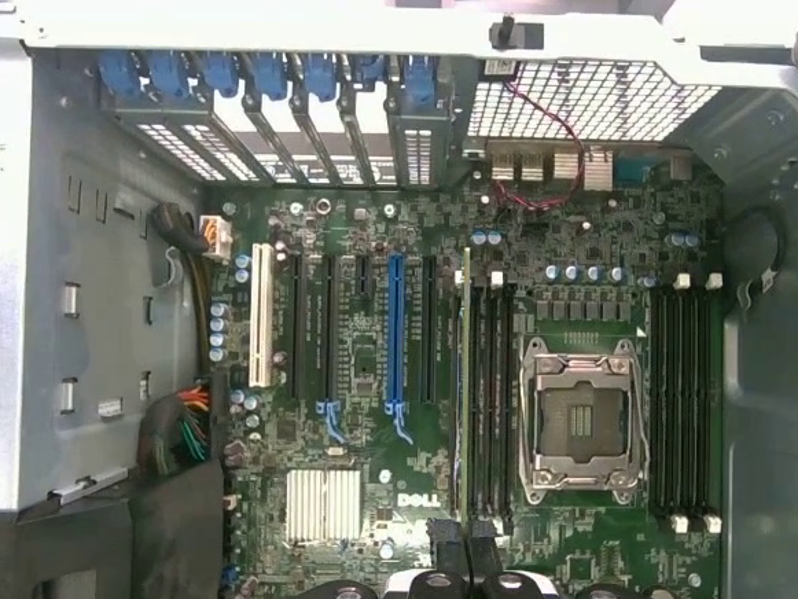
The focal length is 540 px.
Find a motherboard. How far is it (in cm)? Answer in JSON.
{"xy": [423, 309], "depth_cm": 33.8}
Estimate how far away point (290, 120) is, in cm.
24.2
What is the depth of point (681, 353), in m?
0.34
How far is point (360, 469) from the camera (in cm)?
33.6
